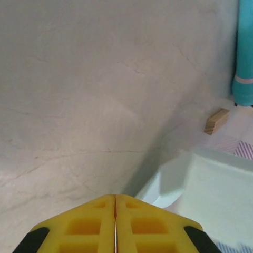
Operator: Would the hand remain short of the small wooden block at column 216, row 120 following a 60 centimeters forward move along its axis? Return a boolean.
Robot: False
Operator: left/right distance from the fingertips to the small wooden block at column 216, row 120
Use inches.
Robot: Maybe 6.9 inches to the right.
